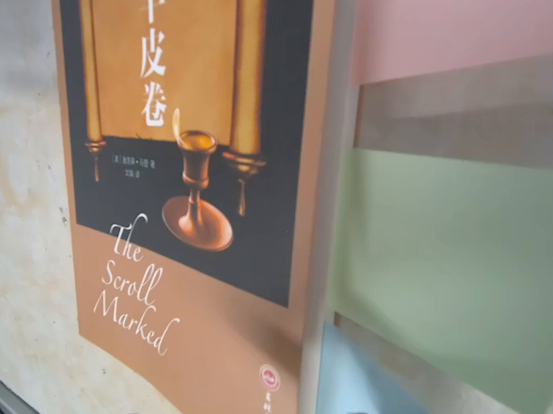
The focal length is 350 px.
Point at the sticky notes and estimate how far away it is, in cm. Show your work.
Location: (470, 278)
Edges: (426, 361), (488, 163)
Span in the image = sqrt((488 - 426)^2 + (361 - 163)^2) = 207 px
Real span: about 6.1 cm
Distance = focal length * real span / span in the image = 350 * 6.1 / 207 = 10.3 cm
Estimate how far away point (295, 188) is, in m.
0.11
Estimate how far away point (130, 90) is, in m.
0.14
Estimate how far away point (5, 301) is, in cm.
27.0
